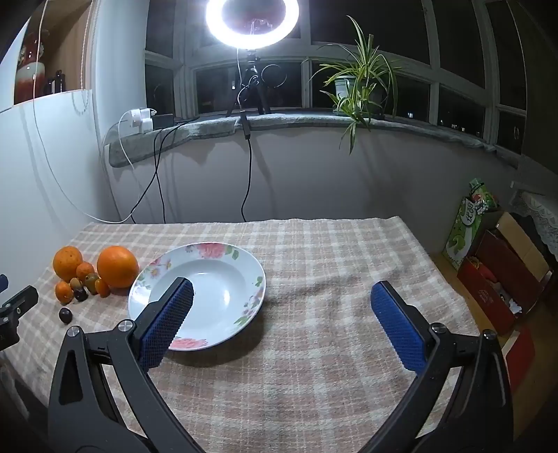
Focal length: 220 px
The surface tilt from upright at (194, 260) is 56 deg.
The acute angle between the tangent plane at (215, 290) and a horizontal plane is 3 deg.
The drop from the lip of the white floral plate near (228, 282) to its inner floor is 2.7 cm.
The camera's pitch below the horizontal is 31 deg.
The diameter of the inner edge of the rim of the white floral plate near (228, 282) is 16.4 cm.
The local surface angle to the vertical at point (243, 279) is 60 deg.
